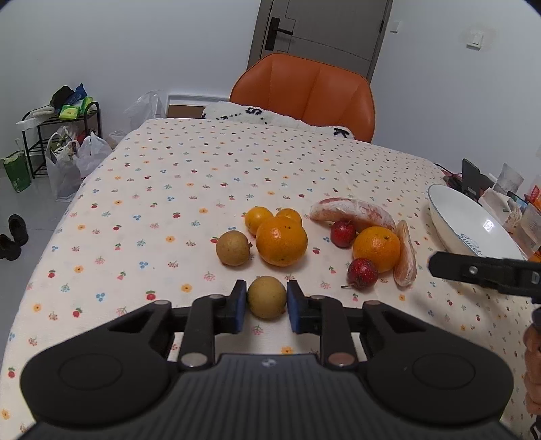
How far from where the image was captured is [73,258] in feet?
0.511

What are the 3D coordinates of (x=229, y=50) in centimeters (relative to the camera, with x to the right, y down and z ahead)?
(-25.2, -111.0, 129.4)

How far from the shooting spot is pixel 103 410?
34 mm

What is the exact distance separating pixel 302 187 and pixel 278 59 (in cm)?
68.3

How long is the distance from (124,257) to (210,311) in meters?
0.121

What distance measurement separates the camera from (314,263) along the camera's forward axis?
21.0 centimetres

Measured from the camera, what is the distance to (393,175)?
40.5 centimetres

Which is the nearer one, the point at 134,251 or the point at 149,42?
the point at 134,251

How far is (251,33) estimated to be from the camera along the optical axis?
1.238 meters

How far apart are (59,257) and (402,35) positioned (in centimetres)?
190.7

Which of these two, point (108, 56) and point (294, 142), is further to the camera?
point (108, 56)

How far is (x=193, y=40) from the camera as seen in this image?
3.941 ft

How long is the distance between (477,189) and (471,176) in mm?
35

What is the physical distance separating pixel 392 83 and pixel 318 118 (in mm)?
1005

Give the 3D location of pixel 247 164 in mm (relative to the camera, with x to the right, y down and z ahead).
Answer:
(-28, -81, 324)

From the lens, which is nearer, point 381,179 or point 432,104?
point 381,179

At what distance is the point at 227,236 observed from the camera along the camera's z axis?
0.597ft

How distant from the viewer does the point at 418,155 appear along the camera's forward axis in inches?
46.01

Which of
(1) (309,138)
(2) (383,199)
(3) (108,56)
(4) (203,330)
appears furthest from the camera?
(3) (108,56)

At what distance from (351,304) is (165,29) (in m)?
1.725

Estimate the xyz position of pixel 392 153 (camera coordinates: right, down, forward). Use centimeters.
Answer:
(29.8, -17.7, 53.9)

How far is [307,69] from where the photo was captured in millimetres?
741

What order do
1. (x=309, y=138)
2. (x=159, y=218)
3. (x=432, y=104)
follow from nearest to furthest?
(x=159, y=218)
(x=309, y=138)
(x=432, y=104)
